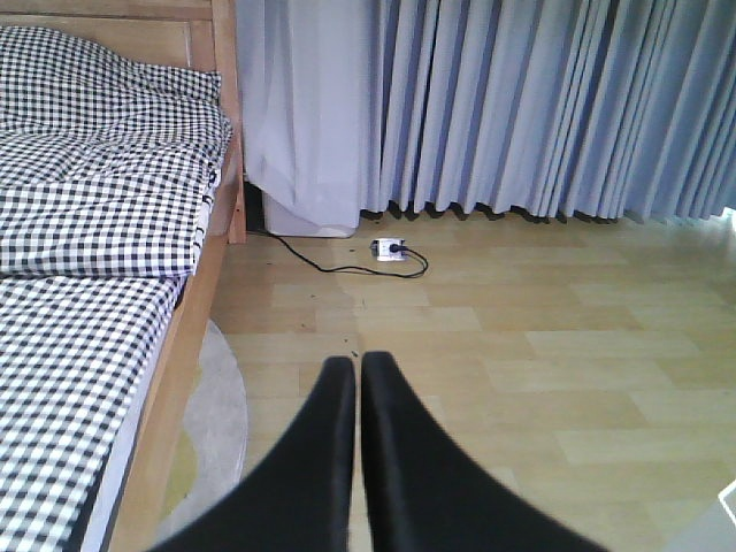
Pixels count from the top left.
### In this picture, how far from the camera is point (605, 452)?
I'd estimate 4.3 ft.

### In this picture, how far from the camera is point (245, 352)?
I'd estimate 5.0 ft.

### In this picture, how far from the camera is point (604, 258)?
I'd estimate 6.9 ft.

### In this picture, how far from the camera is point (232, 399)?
I'd estimate 4.3 ft.

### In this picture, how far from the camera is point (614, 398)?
I'd estimate 4.8 ft.

